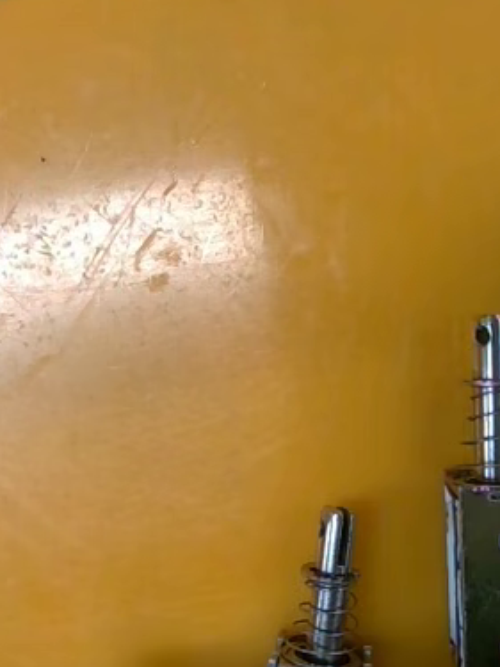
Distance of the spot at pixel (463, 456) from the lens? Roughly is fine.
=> Depth: 11cm.
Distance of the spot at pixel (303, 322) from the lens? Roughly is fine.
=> Depth: 11cm.
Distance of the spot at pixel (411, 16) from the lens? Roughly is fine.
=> Depth: 11cm.
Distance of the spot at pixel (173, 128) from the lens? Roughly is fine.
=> Depth: 11cm.
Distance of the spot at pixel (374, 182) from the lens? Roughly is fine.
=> Depth: 11cm.
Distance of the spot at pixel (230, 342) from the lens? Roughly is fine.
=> Depth: 11cm.
